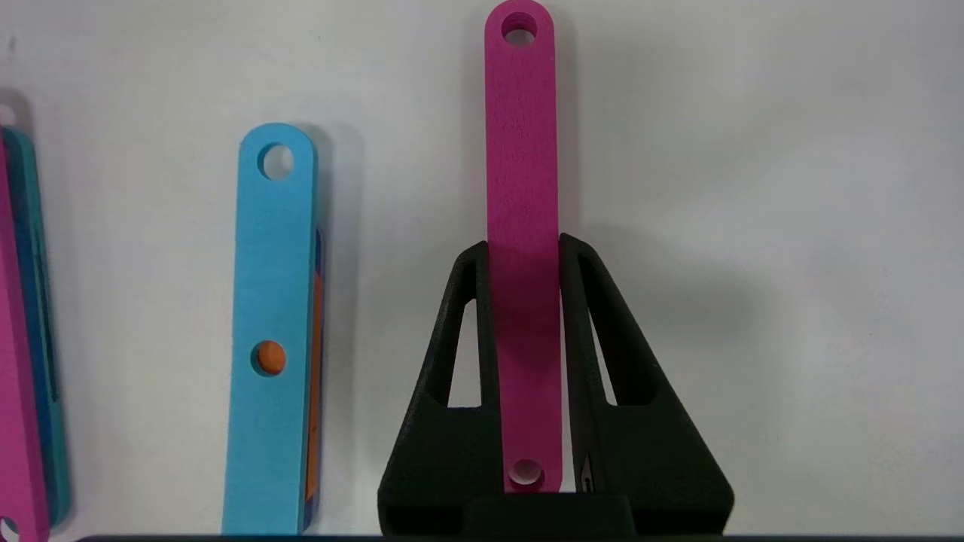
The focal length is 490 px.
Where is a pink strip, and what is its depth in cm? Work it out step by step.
Pixel: (523, 189)
Edge pixels: (488, 247), (558, 245)
Size in pixels = √((558 - 488)² + (247 - 245)²) = 70 px
Physical size ≈ 1.7 cm
Distance from the camera = focal length × physical size / size in pixels = 490 × 1.7 / 70 = 11.9 cm
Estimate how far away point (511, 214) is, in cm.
12.2
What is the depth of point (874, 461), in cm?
12.2
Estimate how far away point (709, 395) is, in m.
0.126
